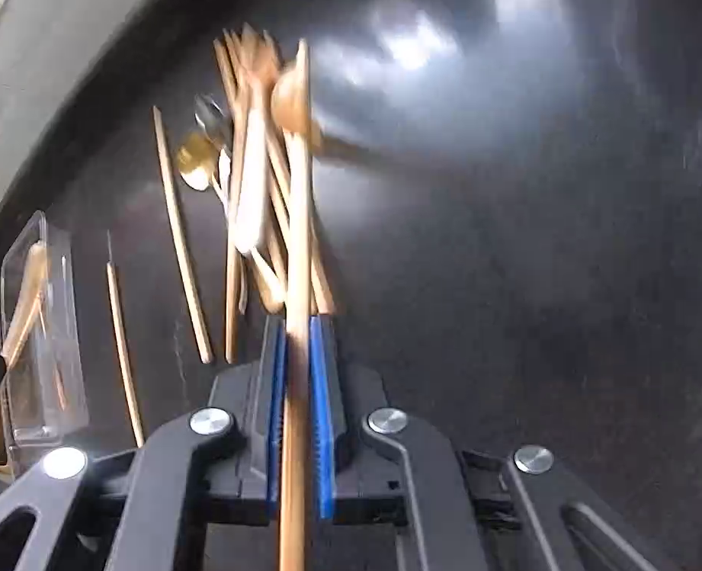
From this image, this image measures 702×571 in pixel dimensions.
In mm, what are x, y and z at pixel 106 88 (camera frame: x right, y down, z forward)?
(-276, -218, 444)

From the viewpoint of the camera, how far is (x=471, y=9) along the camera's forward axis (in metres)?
0.228

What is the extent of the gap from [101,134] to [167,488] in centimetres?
52.4

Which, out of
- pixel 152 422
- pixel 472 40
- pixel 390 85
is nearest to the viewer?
pixel 472 40

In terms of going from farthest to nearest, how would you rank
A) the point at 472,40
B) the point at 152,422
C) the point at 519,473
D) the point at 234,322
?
1. the point at 152,422
2. the point at 234,322
3. the point at 472,40
4. the point at 519,473

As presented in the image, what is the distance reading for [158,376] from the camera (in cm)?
36.9

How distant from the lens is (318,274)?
0.274 meters

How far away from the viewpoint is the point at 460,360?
22.9 centimetres

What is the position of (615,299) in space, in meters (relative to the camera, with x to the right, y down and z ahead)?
(0.120, 0.010, 0.188)

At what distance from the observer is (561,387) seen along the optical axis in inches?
7.87

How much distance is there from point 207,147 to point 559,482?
12.93 inches

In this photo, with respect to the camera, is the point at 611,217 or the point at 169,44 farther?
the point at 169,44

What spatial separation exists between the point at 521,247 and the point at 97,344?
416 mm

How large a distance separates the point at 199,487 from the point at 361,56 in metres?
0.269

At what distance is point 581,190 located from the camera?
7.80 inches

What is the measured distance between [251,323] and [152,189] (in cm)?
17.8

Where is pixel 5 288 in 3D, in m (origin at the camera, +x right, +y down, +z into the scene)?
(-0.496, 0.022, 0.547)

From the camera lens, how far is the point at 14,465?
0.623 m

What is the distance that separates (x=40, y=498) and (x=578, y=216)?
220mm

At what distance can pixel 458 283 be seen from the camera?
0.232 m

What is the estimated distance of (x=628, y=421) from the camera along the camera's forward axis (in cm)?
18.0

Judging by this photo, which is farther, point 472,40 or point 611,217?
point 472,40

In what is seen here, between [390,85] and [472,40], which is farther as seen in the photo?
[390,85]
